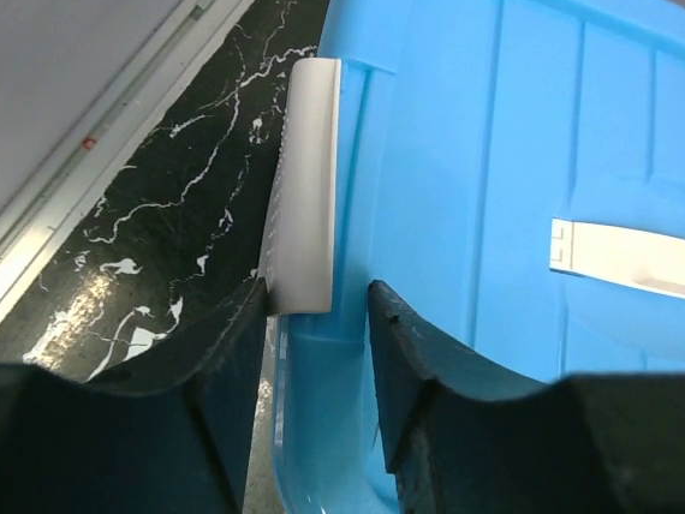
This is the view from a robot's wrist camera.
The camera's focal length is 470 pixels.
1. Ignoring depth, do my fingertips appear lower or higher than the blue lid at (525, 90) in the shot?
Lower.
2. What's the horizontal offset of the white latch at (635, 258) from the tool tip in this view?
14 cm to the right.
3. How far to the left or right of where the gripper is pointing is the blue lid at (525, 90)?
9 cm to the right.
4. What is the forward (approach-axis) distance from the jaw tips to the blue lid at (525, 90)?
About 10 cm.
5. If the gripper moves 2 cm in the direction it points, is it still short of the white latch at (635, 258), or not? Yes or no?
Yes.
